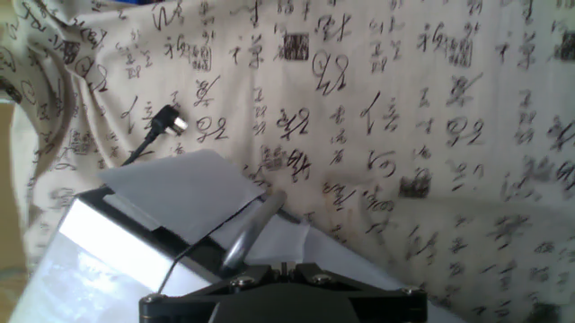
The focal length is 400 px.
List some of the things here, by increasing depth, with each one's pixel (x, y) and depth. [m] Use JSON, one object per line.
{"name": "black cable plug", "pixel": [167, 120], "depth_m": 0.475}
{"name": "beige cloth with calligraphy", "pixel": [429, 139], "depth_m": 0.493}

